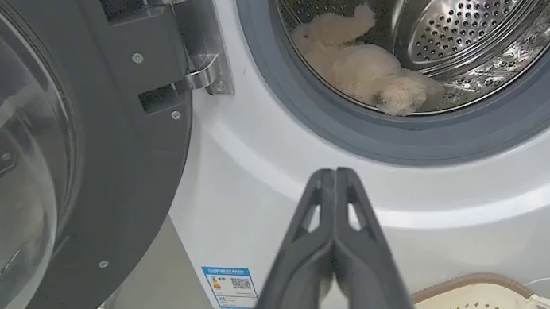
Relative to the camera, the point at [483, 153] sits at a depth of 403 millimeters.
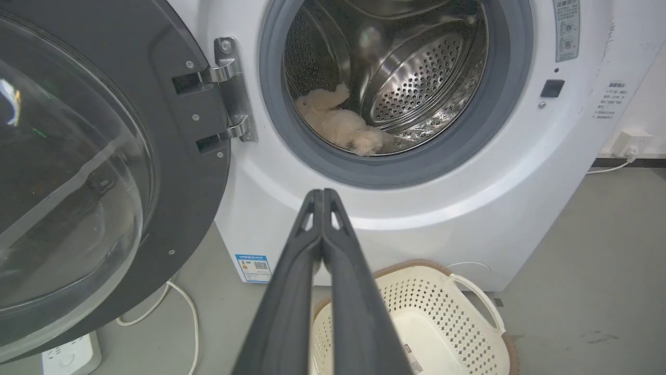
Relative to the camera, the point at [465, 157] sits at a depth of 403 millimeters.
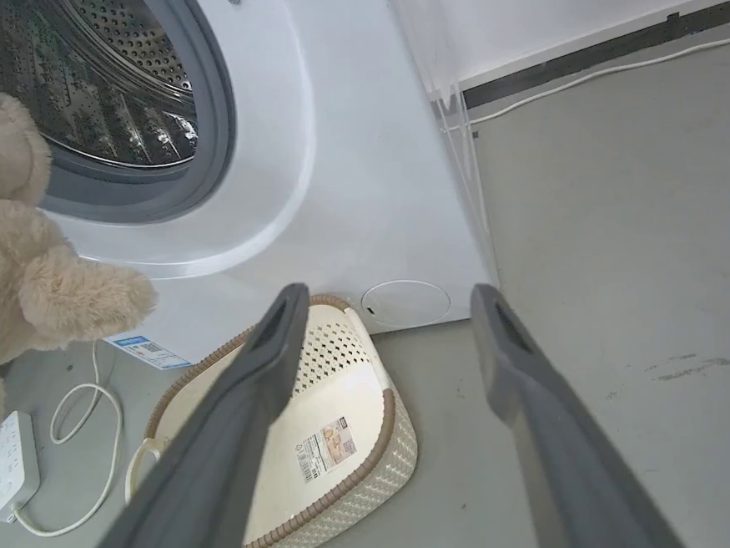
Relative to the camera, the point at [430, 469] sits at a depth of 526 millimeters.
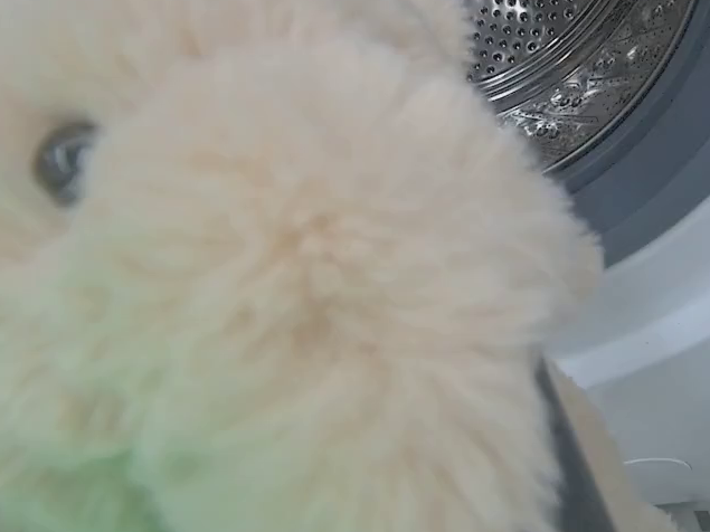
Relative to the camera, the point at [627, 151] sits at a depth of 309 millimeters.
